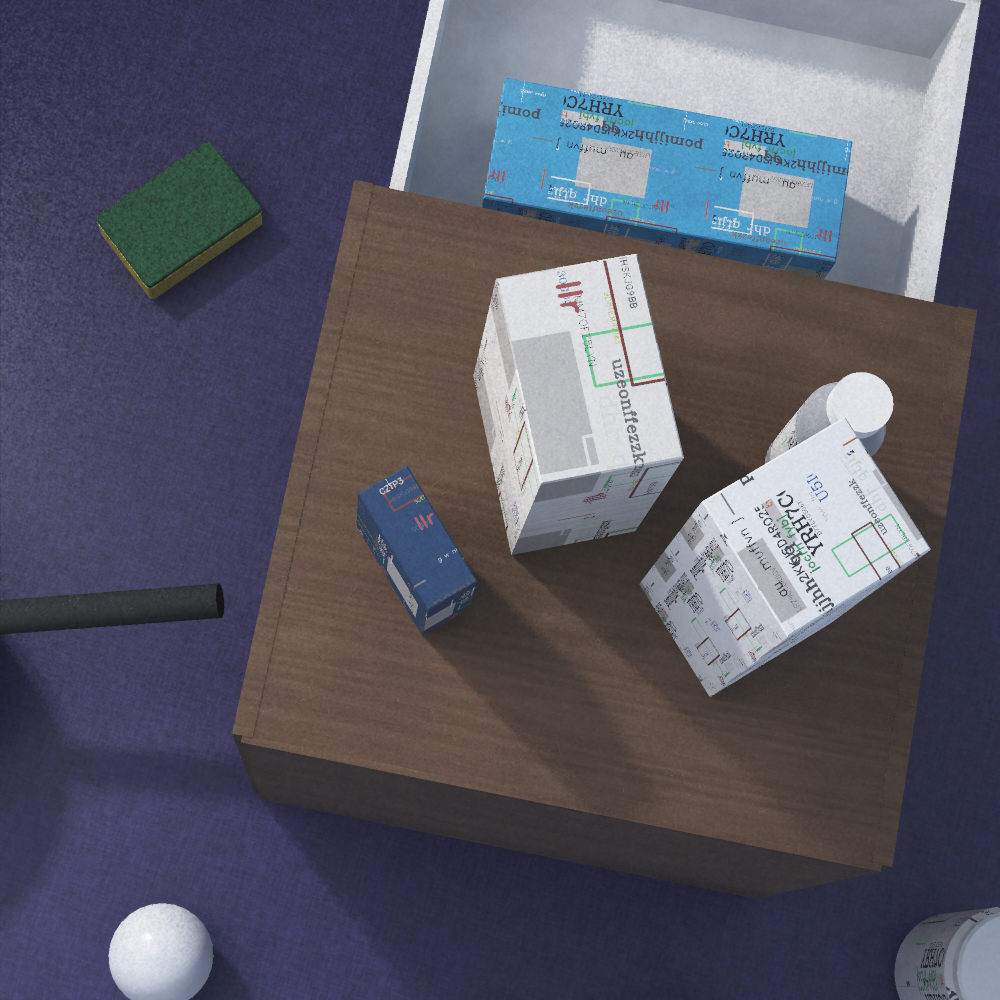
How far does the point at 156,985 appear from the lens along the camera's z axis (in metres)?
1.43

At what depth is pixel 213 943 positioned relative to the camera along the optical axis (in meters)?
1.50

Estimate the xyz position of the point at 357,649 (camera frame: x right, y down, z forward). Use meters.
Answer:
(-0.075, 0.078, 1.188)

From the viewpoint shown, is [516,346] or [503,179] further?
[503,179]

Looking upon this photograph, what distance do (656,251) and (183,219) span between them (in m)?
0.45

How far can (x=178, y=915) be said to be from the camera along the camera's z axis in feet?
4.76

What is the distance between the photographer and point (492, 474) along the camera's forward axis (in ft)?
3.98

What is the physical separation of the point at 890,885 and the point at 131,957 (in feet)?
1.68

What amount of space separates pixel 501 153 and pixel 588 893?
1.706 feet

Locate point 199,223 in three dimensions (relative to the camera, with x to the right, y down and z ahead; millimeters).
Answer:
(-208, -192, 1569)

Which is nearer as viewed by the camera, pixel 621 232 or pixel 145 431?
pixel 621 232

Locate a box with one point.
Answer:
(575, 403)

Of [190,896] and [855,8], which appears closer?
[855,8]

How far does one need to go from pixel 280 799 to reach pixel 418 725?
335 millimetres

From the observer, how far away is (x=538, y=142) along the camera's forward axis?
129.7cm

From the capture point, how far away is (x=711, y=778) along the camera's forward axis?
1187mm

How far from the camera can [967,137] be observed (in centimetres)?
166.0

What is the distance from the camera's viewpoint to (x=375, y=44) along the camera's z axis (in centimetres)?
164.2
